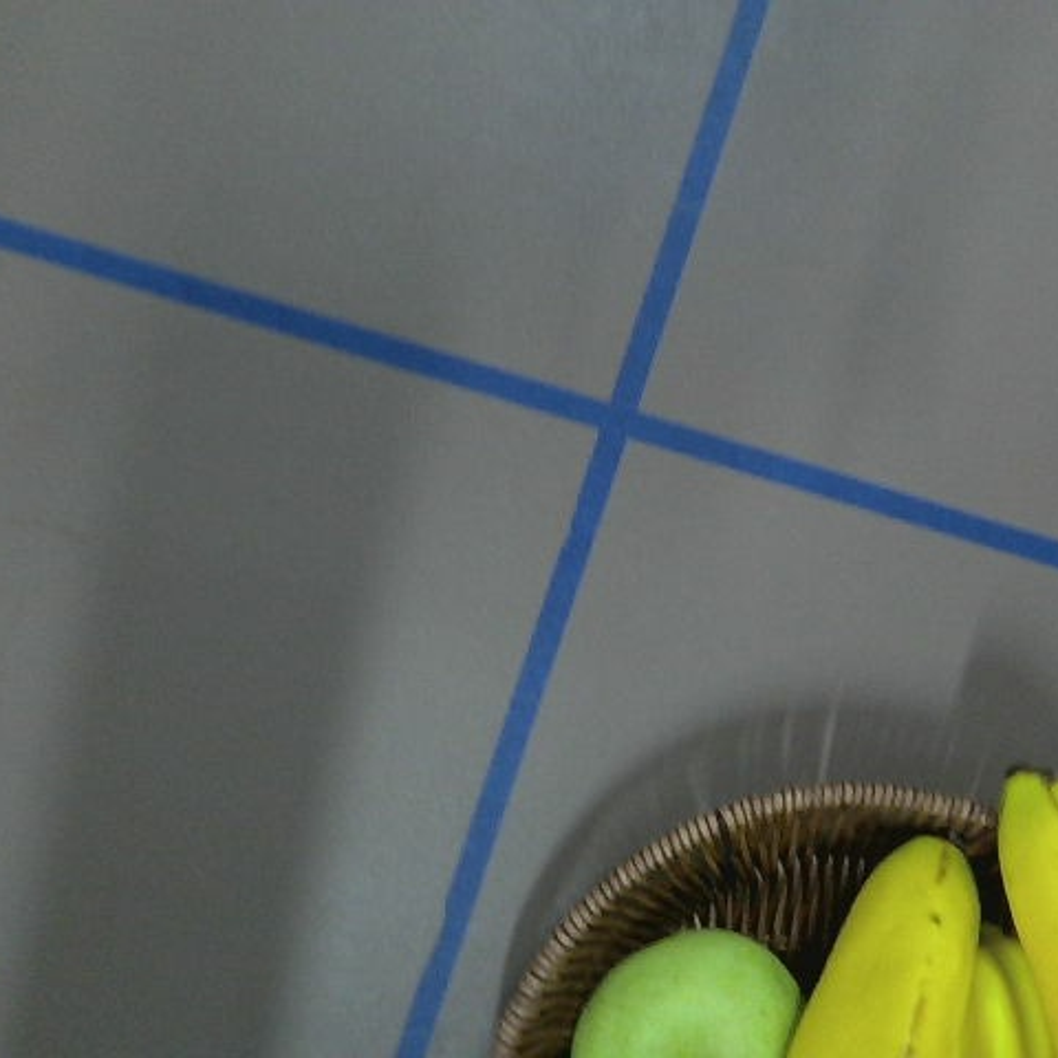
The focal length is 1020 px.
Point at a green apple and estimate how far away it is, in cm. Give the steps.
Position in the image: (688, 1006)
Edge pixels: (594, 992), (799, 992)
Size in the image = 799 - 594 = 205 px
Physical size ≈ 6.4 cm
Distance = focal length · physical size / size in the image = 1020 · 6.4 / 205 = 31.8 cm
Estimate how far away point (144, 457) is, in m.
0.335
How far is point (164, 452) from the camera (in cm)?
33.6
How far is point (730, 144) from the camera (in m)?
0.349
